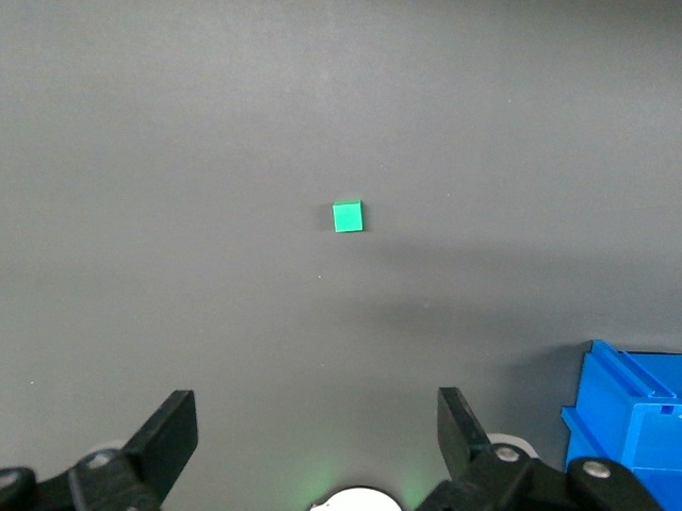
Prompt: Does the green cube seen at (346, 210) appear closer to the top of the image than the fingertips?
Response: Yes.

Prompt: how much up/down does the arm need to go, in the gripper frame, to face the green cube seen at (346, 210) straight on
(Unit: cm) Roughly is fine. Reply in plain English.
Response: It's 9 cm up.

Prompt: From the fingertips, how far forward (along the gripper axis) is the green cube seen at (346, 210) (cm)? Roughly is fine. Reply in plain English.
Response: Roughly 38 cm.

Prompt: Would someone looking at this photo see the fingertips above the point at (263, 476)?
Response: Yes.

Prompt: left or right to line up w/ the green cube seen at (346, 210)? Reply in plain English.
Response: Confirmed: right.

